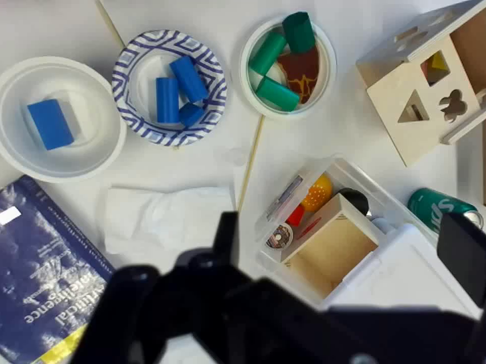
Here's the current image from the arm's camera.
If you guide a person sharing the camera's view toward the blue block at pixel (57,138) by clock directions, with 12 straight ahead, is it closer to 3 o'clock or 9 o'clock?
A: 3 o'clock
B: 9 o'clock
B

Should a rope on the thick blue book be pulled rightwards to centre it in the frame?
A: no
B: yes
B

